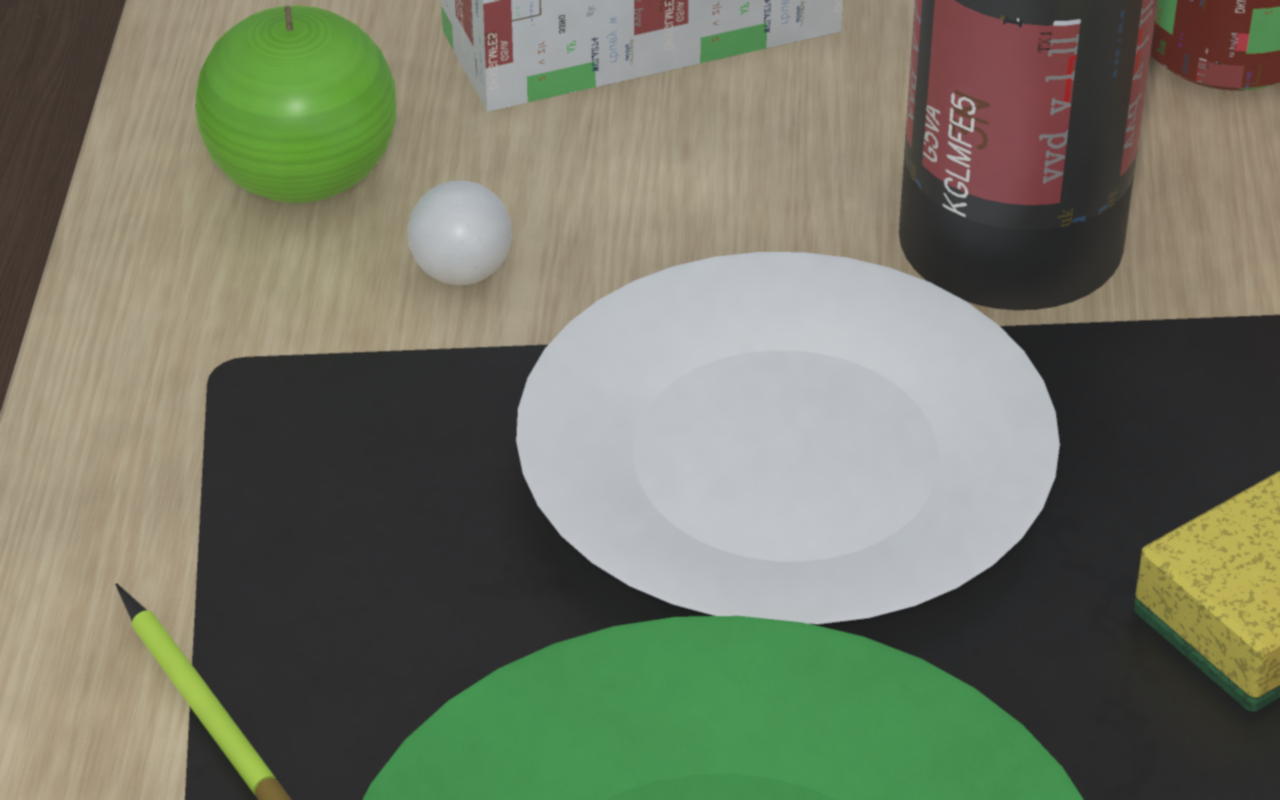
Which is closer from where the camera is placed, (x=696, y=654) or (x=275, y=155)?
(x=696, y=654)

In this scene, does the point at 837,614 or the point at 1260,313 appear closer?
the point at 837,614

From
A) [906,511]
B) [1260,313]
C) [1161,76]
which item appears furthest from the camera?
[1161,76]

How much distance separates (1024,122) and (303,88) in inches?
10.78

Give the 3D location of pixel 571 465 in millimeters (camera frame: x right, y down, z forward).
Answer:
(-24, 23, 1157)

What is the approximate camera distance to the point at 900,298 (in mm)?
1220

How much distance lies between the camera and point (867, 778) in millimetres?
1056

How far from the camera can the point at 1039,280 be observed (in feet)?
4.035

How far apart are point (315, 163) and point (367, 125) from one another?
0.025m

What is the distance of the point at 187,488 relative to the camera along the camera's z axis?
46.00 inches

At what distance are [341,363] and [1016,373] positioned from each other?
250 millimetres

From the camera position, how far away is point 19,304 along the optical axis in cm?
223.6

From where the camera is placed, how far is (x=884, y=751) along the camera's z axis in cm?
106.0

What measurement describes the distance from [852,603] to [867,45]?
1.114 ft

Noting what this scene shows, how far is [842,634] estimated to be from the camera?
1.080 meters

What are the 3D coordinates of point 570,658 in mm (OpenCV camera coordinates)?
(-23, 85, 1075)

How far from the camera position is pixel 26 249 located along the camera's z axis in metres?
2.279
